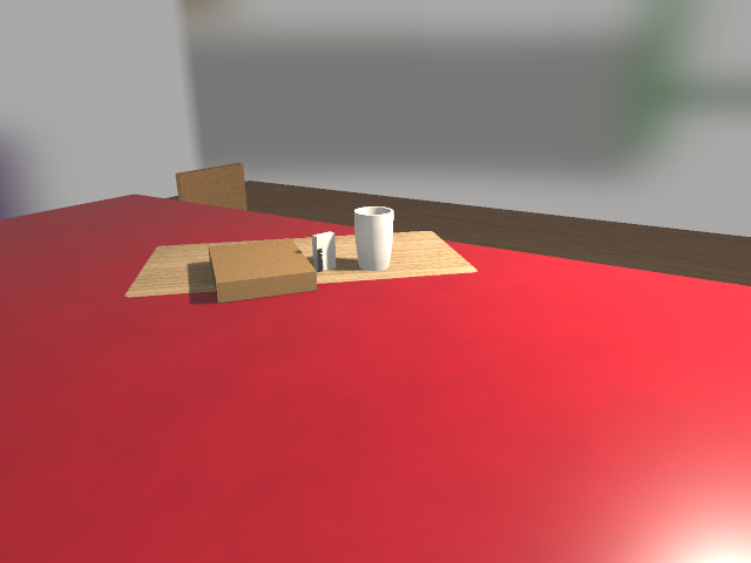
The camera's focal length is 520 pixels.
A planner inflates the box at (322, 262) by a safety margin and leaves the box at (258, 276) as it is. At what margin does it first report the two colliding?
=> 1.4cm.
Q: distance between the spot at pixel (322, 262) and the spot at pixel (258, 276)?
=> 11.9cm.
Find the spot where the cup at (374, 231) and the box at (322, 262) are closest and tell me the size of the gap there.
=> 2.9cm.
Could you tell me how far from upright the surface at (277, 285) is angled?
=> 0°.
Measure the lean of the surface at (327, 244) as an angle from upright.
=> 0°.
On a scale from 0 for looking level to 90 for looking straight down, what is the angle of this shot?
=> 21°.
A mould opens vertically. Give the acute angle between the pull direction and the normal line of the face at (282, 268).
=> 0°.
